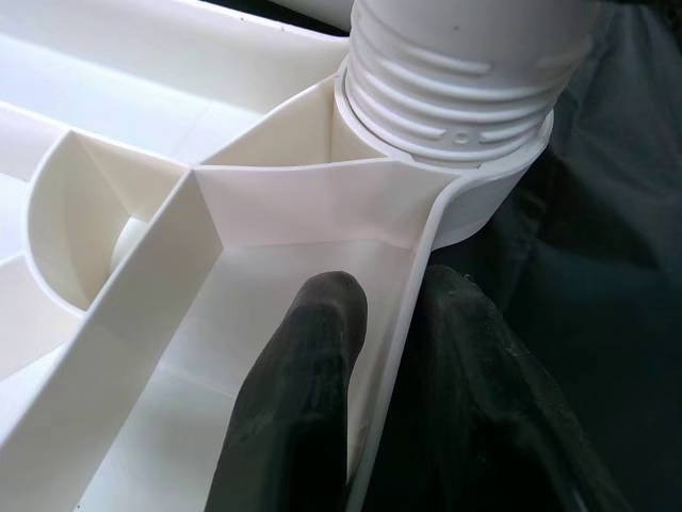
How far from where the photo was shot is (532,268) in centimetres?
13.7

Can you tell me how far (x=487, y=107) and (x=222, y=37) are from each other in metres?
0.111

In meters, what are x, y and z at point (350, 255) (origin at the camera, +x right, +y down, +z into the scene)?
(0.002, 0.000, 0.138)

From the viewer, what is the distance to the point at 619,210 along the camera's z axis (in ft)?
0.490

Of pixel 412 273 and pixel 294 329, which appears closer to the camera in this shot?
pixel 294 329

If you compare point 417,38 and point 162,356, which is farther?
point 162,356

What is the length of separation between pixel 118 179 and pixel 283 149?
0.054 m

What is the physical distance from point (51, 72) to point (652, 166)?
0.824 ft

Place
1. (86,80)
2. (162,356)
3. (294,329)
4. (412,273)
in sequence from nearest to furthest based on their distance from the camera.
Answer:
1. (294,329)
2. (412,273)
3. (162,356)
4. (86,80)

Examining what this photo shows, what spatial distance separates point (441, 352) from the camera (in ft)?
0.228

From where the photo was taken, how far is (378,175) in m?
0.111

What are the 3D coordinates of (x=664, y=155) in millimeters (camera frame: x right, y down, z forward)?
(126, -39, 170)

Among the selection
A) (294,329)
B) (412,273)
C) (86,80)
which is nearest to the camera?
(294,329)

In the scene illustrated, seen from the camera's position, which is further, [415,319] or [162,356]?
[162,356]

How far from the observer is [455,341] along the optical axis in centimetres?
6.7

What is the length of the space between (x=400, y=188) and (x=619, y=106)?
135mm

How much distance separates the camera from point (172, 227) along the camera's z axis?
4.55 inches

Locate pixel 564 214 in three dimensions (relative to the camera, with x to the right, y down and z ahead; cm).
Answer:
(7.5, -1.3, 14.8)

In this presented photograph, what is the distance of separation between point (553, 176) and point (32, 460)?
171 mm

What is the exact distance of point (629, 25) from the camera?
0.746 ft

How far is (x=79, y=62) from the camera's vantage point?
0.189 metres

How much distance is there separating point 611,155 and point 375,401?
15.0 centimetres

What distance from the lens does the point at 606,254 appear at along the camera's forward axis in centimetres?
14.0
